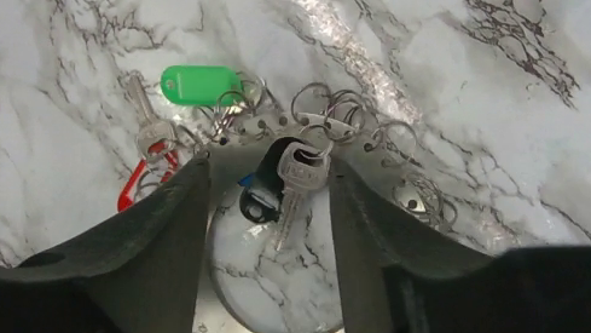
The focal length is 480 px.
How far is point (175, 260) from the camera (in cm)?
10.7
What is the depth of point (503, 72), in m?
0.23
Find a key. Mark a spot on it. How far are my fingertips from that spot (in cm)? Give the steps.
Where the fingertips would meet: at (267, 169), depth ≈ 14.9 cm
Key: at (303, 170), depth ≈ 22.9 cm
Ahead = object depth − fingertip depth = 22.9 − 14.9 = 8.0 cm
Right of the fingertips ≈ 1.4 cm
Down from the fingertips ≈ 1.1 cm
Distance = √(ahead² + right² + down²) = √(8.0² + 1.4² + 1.1²) = 8.2 cm
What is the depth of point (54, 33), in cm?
29.8
